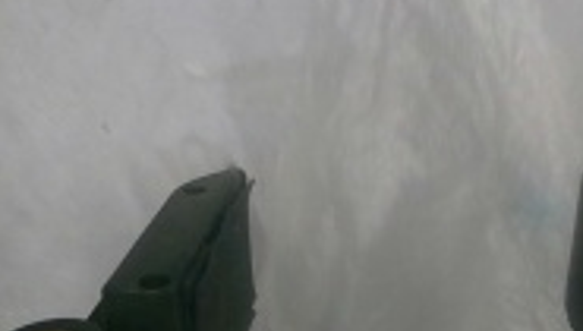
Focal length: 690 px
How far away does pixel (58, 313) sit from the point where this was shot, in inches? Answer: I'd say 5in.
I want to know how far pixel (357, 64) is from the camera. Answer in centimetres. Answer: Depth: 15cm.
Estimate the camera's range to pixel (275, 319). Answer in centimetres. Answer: It's 13cm away.
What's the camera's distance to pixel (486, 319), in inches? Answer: Its depth is about 5in.
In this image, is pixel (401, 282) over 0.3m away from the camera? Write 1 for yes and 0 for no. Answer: 0
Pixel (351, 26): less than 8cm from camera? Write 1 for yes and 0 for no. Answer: 0
